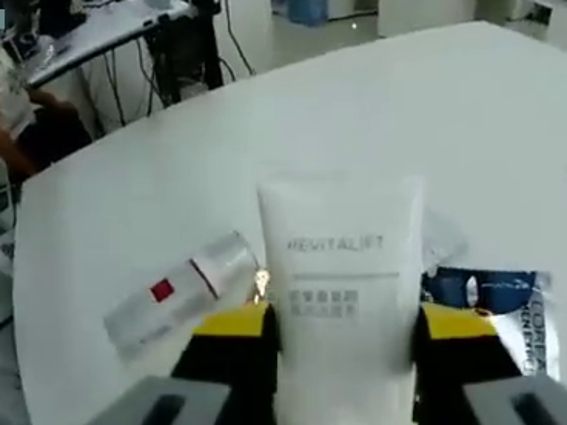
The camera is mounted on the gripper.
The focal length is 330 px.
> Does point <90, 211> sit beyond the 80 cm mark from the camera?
nope
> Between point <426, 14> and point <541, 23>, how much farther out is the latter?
about 78.8 cm
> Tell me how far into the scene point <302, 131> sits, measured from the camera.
about 36.2 cm
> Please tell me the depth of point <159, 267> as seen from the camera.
about 25.4 cm
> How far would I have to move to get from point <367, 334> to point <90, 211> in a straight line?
about 32.2 cm
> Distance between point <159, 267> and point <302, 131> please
about 21.6 cm
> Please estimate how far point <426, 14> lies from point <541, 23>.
about 271.2 cm
